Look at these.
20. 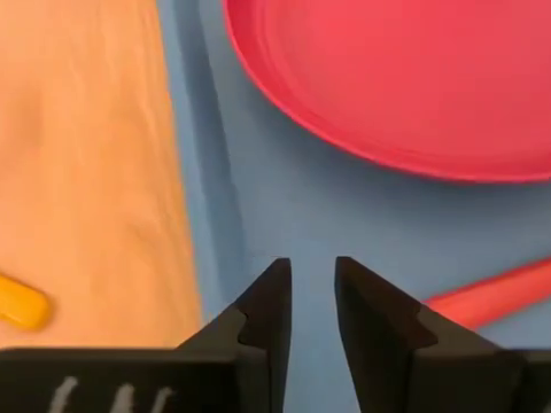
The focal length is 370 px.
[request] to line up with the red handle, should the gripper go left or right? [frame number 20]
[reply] Right.
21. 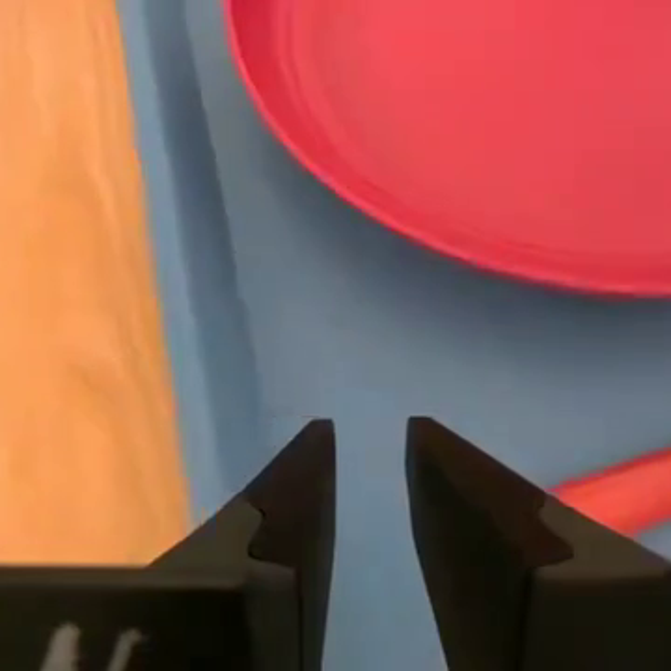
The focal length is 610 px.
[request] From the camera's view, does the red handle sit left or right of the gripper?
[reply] Right.
